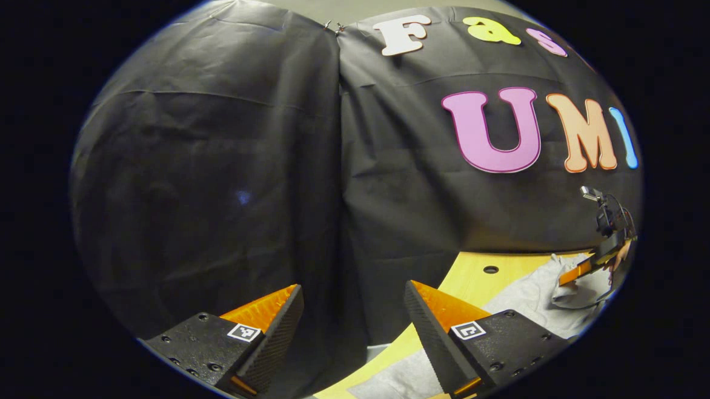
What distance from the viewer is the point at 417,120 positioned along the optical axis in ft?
1.967

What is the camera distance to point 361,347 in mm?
762

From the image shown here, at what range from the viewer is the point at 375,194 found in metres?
0.704

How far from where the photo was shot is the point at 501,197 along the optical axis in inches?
19.97

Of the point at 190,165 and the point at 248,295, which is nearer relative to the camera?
the point at 190,165

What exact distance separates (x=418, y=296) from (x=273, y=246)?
1.192 feet

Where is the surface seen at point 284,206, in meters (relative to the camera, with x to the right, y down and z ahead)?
(-0.165, 0.019, 0.432)

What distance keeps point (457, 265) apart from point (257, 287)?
1.974 feet

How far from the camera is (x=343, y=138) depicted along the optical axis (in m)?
0.710

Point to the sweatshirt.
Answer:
(529, 294)

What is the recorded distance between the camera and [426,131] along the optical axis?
0.596 metres

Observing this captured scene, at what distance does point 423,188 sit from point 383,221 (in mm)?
199

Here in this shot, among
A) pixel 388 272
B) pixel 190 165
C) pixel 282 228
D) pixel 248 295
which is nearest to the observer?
pixel 190 165

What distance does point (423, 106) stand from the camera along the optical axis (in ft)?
1.905

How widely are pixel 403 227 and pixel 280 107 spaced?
59.9cm

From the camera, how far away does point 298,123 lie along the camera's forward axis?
0.479m

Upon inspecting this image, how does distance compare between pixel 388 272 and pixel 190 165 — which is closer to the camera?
pixel 190 165

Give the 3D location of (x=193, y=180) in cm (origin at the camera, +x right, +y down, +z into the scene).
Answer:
(-28.4, -3.8, 25.3)
